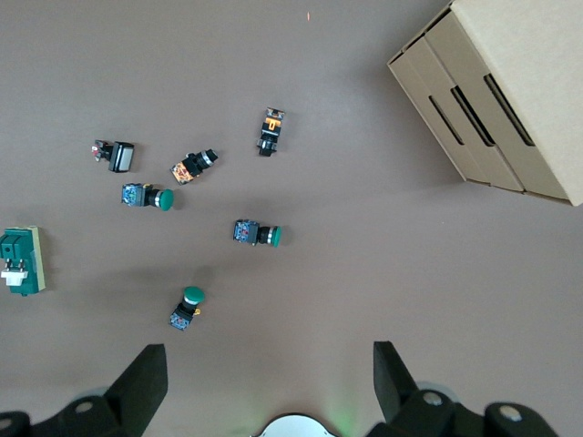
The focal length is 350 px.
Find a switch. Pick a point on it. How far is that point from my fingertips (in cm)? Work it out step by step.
Where the fingertips would meet: at (270, 348), depth: about 16.4 cm
Switch: at (23, 260), depth: about 61.3 cm
Forward = object depth - fingertip depth = 61.3 - 16.4 = 44.9 cm
Right of the fingertips: about -46.5 cm
Down from the fingertips: about 1.2 cm
Total distance = sqrt(forward^2 + right^2 + down^2) = sqrt(44.9^2 + (-46.5)^2 + 1.2^2) = 64.7 cm
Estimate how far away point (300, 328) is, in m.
0.675
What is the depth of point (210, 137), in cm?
60.0
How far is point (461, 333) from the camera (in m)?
0.673
